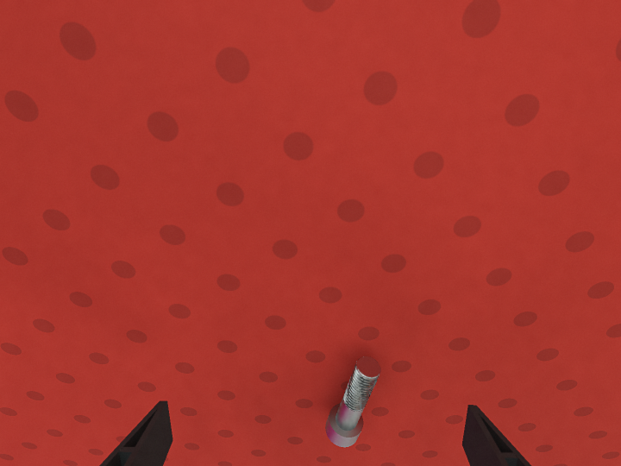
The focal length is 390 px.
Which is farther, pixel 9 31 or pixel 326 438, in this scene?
pixel 326 438

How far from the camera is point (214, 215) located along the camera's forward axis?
0.117 meters

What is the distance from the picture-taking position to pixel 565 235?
11.8 cm

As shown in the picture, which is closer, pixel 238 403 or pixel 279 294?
pixel 279 294

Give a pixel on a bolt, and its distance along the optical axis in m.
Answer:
[353,404], 0.155 m

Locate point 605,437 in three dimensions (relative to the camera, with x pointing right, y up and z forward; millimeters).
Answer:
(144, -100, 188)

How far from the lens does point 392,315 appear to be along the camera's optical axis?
141 millimetres

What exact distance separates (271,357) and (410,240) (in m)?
0.078

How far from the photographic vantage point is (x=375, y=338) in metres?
0.149

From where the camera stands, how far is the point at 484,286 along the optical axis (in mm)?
131

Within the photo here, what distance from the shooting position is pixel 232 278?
13.3 centimetres

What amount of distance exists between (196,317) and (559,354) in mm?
141

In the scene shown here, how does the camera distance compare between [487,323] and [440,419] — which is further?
[440,419]

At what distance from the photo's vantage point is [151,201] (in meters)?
0.115

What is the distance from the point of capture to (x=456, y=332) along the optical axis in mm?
146

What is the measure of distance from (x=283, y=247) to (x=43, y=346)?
115mm

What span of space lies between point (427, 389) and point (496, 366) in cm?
3.1

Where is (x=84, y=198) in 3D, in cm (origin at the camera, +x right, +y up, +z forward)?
(-6.7, 1.0, 11.5)
